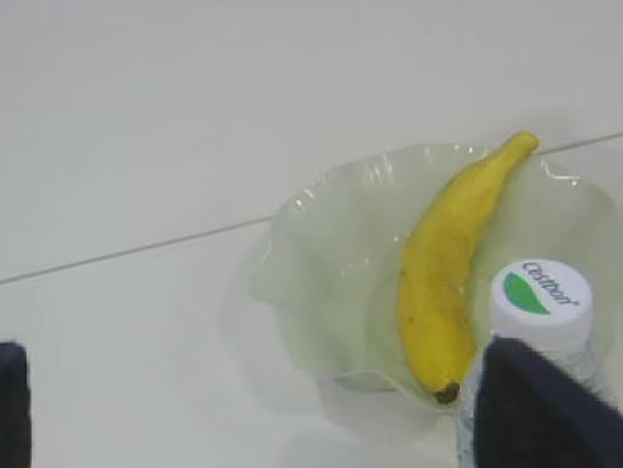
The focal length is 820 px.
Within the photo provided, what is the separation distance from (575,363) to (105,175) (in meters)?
0.48

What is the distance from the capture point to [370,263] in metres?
0.55

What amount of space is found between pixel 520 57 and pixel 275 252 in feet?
1.15

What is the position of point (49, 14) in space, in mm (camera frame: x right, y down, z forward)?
(-320, -268, 964)

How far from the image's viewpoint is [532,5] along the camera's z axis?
2.650 ft

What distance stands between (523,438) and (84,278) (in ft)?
1.70

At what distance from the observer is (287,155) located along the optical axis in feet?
2.20

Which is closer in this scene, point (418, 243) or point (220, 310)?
point (418, 243)

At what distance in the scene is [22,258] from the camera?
0.61m

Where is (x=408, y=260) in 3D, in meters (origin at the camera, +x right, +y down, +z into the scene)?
(0.058, 0.016, 0.498)

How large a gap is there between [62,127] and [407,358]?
455 mm

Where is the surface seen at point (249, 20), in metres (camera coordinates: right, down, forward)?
(-0.067, -0.231, 0.873)

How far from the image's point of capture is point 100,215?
25.27 inches

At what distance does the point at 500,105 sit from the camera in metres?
0.69

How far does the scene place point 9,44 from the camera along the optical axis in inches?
36.01

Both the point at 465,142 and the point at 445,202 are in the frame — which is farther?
the point at 465,142

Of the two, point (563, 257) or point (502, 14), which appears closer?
point (563, 257)

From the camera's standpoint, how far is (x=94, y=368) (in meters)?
0.52

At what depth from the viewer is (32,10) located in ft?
3.22

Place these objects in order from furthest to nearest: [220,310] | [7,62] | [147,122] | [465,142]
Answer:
[7,62] > [147,122] > [465,142] > [220,310]

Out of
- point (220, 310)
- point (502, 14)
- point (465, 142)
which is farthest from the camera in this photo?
point (502, 14)

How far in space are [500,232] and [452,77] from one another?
236 millimetres

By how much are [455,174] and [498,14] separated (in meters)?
0.31
